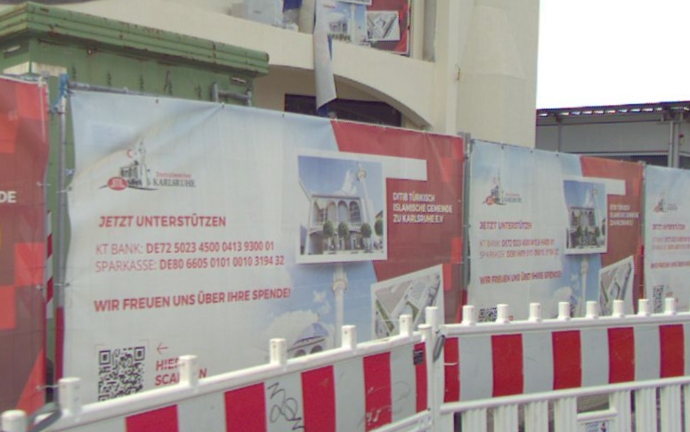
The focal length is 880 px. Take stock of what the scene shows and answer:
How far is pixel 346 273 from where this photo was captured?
208 inches

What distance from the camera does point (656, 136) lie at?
107 ft

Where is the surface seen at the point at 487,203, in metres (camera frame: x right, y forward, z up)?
(0.98, 6.67, 0.09)

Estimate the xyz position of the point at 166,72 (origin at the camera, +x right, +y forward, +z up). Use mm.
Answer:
(-1374, 6689, 1065)

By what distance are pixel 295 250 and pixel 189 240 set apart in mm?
791

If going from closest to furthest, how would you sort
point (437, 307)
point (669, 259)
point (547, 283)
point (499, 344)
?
point (437, 307) < point (499, 344) < point (547, 283) < point (669, 259)

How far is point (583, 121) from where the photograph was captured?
3402 centimetres

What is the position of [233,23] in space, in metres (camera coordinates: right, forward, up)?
(-1.87, 14.88, 3.14)

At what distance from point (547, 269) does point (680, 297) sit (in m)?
3.13

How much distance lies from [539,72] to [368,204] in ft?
67.3

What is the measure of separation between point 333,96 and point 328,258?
14526 millimetres

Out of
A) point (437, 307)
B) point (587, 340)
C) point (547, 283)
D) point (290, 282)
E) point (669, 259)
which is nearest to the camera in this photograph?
point (290, 282)

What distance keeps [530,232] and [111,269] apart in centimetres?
407

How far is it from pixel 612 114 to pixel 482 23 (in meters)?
12.8

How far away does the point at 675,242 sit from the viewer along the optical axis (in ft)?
32.3

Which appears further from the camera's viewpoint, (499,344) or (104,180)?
(499,344)

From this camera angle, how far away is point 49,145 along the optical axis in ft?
12.0

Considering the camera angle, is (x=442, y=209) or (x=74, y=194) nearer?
(x=74, y=194)

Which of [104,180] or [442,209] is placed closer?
[104,180]

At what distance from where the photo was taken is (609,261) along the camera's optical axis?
8.45 metres

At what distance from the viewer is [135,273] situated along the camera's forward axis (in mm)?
4040

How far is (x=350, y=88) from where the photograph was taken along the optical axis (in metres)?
19.4

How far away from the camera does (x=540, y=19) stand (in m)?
25.0
